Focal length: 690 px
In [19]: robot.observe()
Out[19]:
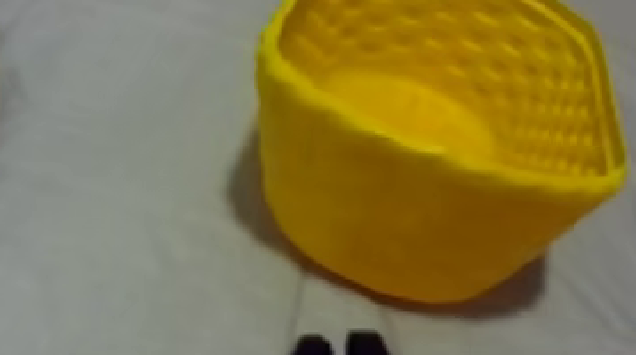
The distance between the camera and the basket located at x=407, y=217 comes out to 29.1 centimetres.
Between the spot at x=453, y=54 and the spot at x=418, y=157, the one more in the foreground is the spot at x=418, y=157.
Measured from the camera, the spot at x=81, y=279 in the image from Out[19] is 30.8 centimetres away.
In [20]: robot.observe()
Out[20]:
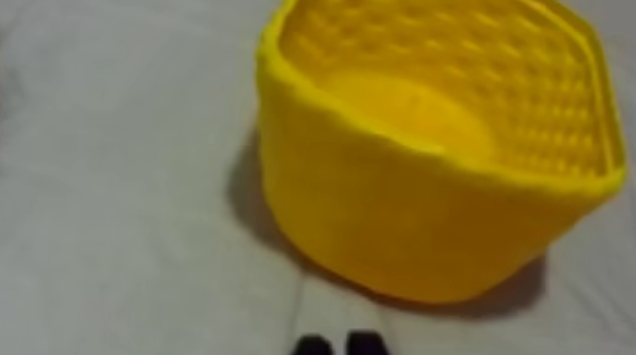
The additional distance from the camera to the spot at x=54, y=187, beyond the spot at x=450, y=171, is 7.8 centimetres.
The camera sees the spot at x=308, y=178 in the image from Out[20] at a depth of 30.1 centimetres.
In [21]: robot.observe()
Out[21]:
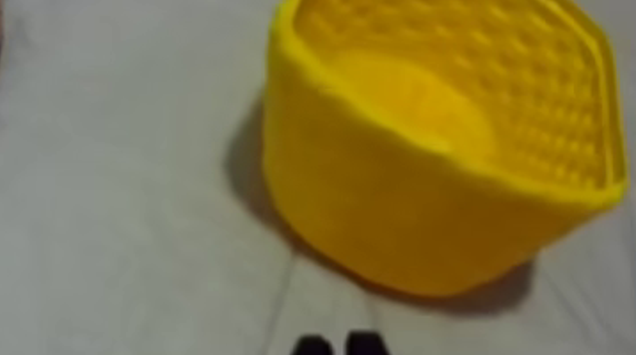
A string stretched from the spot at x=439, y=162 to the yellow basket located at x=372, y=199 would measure 4.2 centimetres.
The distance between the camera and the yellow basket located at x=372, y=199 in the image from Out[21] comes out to 29.5 centimetres.
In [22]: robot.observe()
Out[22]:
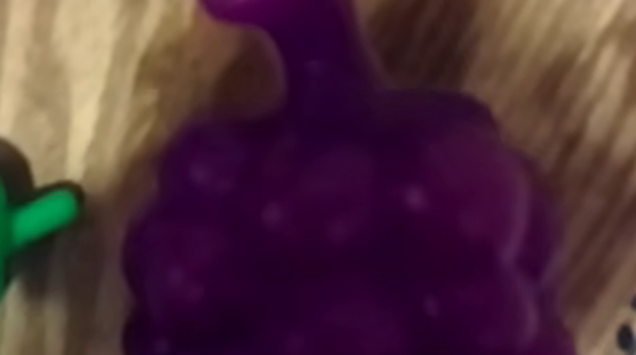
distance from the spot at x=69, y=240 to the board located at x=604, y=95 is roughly 11.9 centimetres
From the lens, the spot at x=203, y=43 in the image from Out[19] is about 46.5 centimetres away.
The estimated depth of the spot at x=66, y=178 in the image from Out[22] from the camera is 14.1 centimetres.
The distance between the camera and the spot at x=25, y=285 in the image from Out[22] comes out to 14.9 centimetres.
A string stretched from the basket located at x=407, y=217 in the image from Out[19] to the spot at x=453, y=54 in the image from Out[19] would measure 20.7 centimetres.
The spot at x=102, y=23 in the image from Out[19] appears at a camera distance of 45.6 centimetres.
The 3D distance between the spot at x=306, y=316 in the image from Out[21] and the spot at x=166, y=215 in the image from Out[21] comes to 8.5 centimetres.
